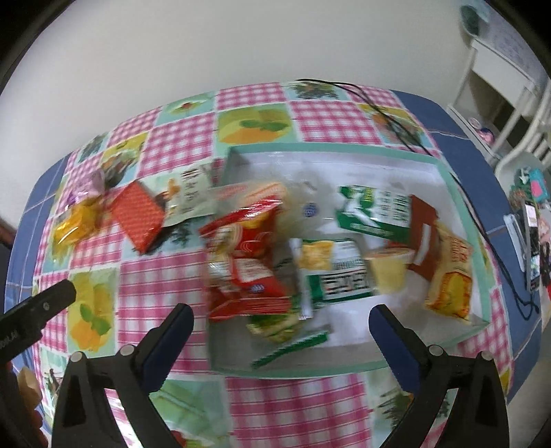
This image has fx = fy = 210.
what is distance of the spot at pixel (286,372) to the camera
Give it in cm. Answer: 14.4 cm.
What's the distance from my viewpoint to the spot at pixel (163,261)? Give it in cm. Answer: 20.1 cm.
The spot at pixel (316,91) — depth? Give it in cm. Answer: 31.8 cm.
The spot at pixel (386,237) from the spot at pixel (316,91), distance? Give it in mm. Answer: 310 mm.
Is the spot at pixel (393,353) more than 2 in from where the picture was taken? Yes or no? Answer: Yes.
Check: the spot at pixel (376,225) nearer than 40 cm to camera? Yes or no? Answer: Yes.
